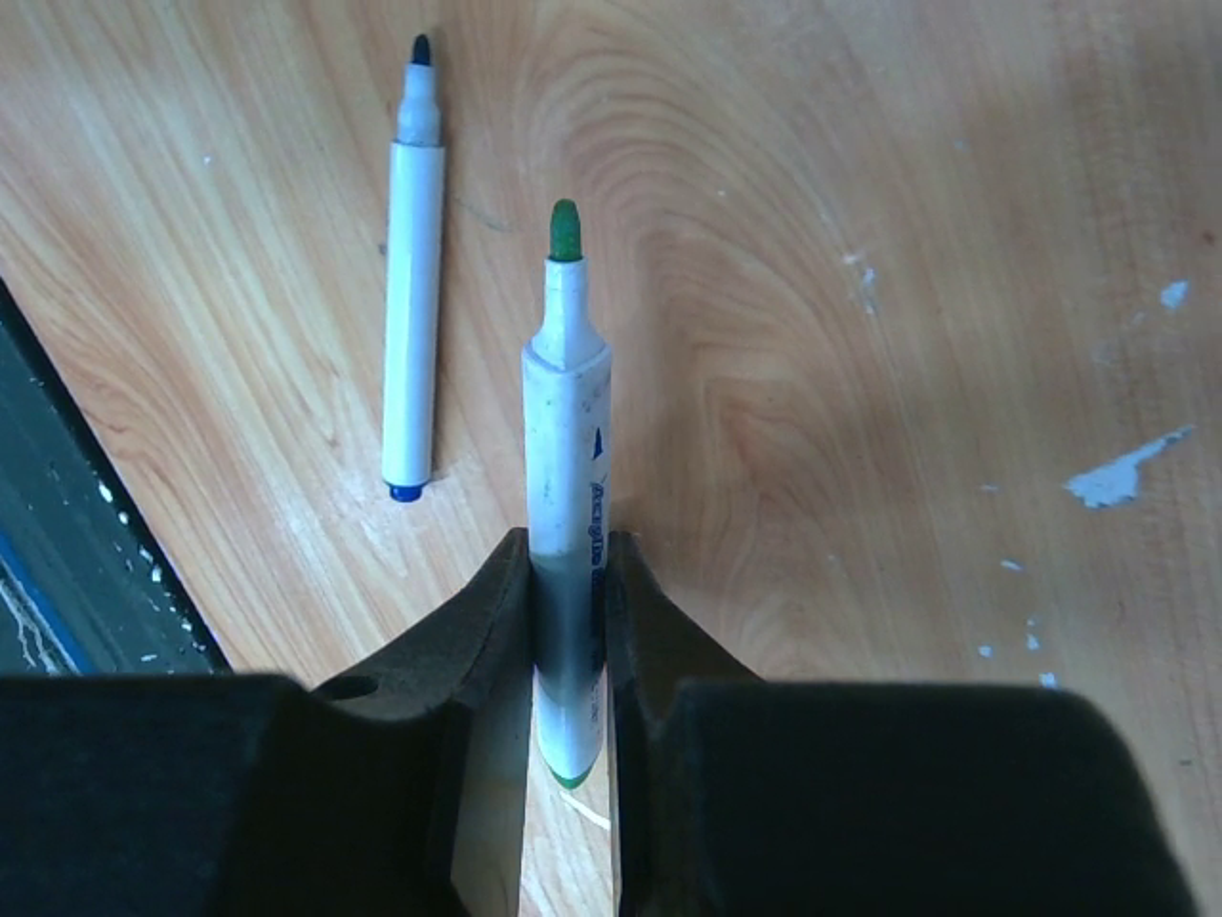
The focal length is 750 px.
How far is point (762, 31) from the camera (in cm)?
10.6
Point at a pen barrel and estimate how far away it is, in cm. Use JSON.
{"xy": [417, 167], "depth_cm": 12.6}
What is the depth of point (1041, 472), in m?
0.116
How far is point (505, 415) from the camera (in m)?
0.149
